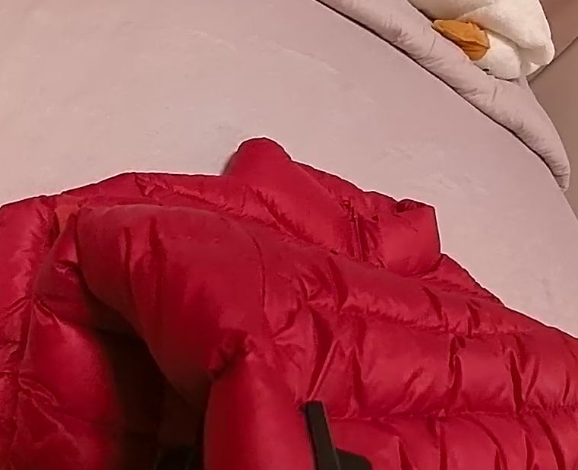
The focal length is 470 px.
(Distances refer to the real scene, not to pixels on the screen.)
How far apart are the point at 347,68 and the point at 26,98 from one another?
43.1 centimetres

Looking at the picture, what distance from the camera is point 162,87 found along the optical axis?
369 millimetres

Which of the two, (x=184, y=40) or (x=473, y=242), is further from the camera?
(x=473, y=242)

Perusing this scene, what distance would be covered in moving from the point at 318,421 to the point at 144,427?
0.06 meters

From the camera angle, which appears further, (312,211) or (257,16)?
(257,16)

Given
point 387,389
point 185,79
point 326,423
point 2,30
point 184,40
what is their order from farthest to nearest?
point 184,40 > point 185,79 > point 2,30 > point 387,389 > point 326,423

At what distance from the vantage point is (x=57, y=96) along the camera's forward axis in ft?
0.98

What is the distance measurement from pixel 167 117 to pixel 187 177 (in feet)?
0.34

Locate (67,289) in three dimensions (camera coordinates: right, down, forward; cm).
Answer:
(-6.7, 1.5, 12.9)

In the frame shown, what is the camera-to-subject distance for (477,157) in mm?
691

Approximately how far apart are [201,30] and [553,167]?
856 millimetres

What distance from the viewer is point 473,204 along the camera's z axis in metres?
0.58

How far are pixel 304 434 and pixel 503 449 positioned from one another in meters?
0.09

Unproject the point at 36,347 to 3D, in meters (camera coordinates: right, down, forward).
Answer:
(-0.078, 0.033, 0.126)

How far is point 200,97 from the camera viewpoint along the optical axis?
1.269 feet

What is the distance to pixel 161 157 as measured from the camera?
319 mm

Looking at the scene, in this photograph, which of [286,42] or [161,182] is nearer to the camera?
[161,182]

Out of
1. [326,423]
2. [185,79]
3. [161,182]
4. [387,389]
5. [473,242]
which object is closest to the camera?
[326,423]

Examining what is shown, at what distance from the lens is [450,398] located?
0.437 ft

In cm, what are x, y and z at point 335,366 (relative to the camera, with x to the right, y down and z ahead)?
(1.2, 3.4, 11.8)

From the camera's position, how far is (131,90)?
344 millimetres

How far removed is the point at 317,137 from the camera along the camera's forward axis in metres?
0.45

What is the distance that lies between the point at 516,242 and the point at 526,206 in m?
0.15
